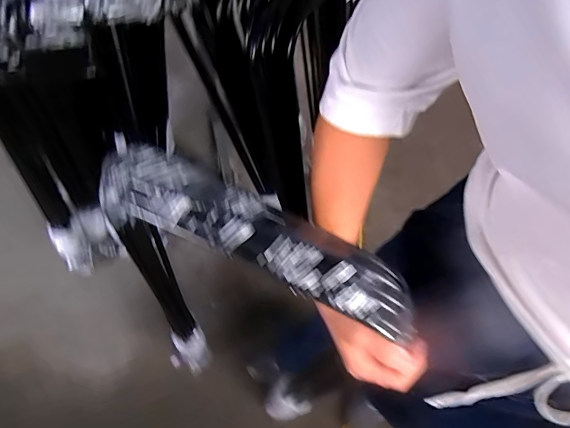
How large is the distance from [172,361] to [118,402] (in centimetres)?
15.7

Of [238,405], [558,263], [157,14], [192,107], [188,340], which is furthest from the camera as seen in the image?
[192,107]

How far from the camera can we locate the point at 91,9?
1.842ft

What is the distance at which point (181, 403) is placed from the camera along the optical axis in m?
1.012

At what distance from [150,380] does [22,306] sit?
1.338 feet

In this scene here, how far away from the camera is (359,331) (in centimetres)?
35.5

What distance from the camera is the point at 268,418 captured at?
102.0 cm

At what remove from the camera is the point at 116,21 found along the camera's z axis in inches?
22.64

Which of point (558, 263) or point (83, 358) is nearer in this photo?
point (558, 263)

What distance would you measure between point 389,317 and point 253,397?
31.69 inches

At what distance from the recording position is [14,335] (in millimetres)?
1064

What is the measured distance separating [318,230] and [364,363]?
0.415 ft

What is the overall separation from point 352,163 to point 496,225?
0.132 m

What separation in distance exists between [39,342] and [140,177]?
93.2 centimetres

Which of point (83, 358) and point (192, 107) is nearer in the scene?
point (83, 358)

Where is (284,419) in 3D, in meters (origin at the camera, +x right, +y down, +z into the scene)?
(-0.002, 0.510, 1.019)

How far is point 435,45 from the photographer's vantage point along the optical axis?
0.301 m

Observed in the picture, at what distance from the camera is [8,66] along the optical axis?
1.909ft

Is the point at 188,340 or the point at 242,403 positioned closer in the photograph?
the point at 188,340

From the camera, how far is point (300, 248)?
0.363 meters

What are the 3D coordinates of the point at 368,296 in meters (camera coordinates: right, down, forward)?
(0.072, 0.071, 0.355)

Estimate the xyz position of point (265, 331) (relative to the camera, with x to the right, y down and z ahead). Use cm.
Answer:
(-5.4, 32.8, 114.7)

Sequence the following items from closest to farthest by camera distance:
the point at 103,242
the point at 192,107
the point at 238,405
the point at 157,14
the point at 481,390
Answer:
1. the point at 481,390
2. the point at 157,14
3. the point at 238,405
4. the point at 103,242
5. the point at 192,107
